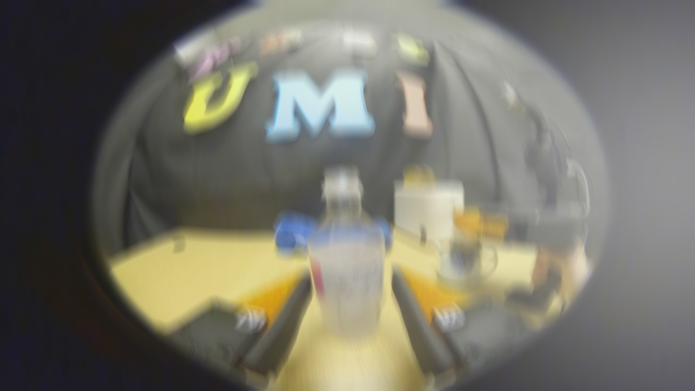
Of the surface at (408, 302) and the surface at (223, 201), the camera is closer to the surface at (408, 302).
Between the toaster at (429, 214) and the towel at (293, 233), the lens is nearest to the toaster.
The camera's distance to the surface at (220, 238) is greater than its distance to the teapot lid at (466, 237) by 31 cm.
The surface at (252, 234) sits 55 cm from the camera.
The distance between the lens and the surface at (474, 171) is 54 cm.
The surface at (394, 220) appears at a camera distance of 58 cm.
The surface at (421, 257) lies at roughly 37 cm from the camera.
